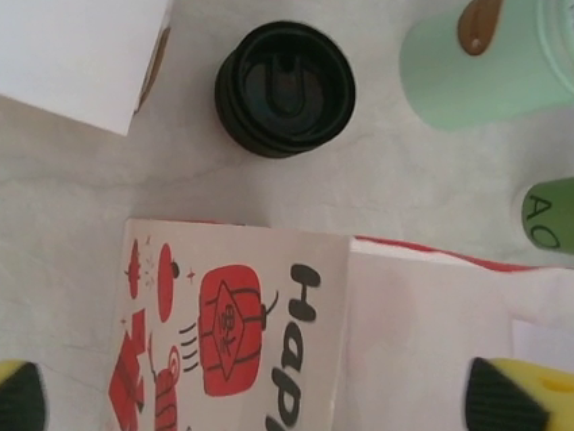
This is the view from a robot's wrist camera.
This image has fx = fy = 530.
Q: Estimate the real-world distance between the bag at pixel (x=231, y=347) and the stirrer pot at pixel (x=488, y=50). Reply in plain English.
A: distance from the bag at pixel (x=231, y=347) to the stirrer pot at pixel (x=488, y=50) is roughly 31 centimeters
Q: Estimate the real-world distance between the surface at (x=544, y=14) and the surface at (x=192, y=4). Reply in plain English.
A: distance from the surface at (x=544, y=14) to the surface at (x=192, y=4) is roughly 24 centimeters
Q: Estimate the real-world distance between the surface at (x=535, y=23) and the surface at (x=226, y=349). Reply in plain English.
A: distance from the surface at (x=535, y=23) to the surface at (x=226, y=349) is roughly 30 centimeters
Q: Estimate the real-world distance between the surface at (x=508, y=233) and the surface at (x=508, y=76). Reply in plain English.
A: distance from the surface at (x=508, y=233) to the surface at (x=508, y=76) is roughly 19 centimeters
